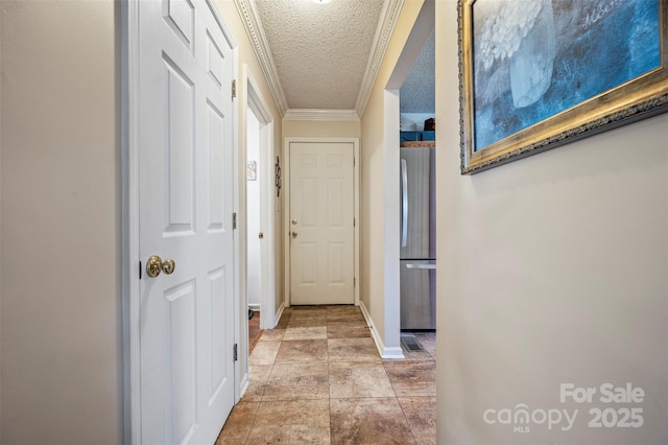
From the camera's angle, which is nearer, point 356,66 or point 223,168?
point 223,168

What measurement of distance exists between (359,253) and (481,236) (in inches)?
107

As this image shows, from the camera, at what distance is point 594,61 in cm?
47

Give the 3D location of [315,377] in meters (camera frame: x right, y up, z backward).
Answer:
(-0.13, -1.07, -1.90)

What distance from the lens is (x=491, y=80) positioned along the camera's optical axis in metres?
0.77

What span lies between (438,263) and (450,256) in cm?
12

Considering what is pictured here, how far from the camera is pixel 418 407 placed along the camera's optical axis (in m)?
1.59

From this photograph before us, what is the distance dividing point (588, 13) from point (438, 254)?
0.87 m

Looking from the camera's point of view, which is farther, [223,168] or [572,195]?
[223,168]

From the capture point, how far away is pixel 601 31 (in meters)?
0.46

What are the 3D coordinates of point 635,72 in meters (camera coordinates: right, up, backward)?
(0.45, 0.22, -0.41)

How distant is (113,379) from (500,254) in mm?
1080

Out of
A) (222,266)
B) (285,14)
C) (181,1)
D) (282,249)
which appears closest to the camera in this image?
(181,1)

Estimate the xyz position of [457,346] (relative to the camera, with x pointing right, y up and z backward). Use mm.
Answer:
(453, -453, -1011)

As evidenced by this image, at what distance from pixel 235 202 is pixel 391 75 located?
1429mm

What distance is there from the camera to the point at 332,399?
5.45 ft

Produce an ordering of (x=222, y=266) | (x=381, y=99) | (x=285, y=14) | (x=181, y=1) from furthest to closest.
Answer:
(x=381, y=99) → (x=285, y=14) → (x=222, y=266) → (x=181, y=1)

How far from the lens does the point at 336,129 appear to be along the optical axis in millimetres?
3525

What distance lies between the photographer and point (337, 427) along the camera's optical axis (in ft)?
4.71

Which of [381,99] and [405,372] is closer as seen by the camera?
[405,372]

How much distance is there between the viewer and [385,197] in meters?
2.21

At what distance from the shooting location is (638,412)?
439 mm

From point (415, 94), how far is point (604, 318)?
3069 millimetres
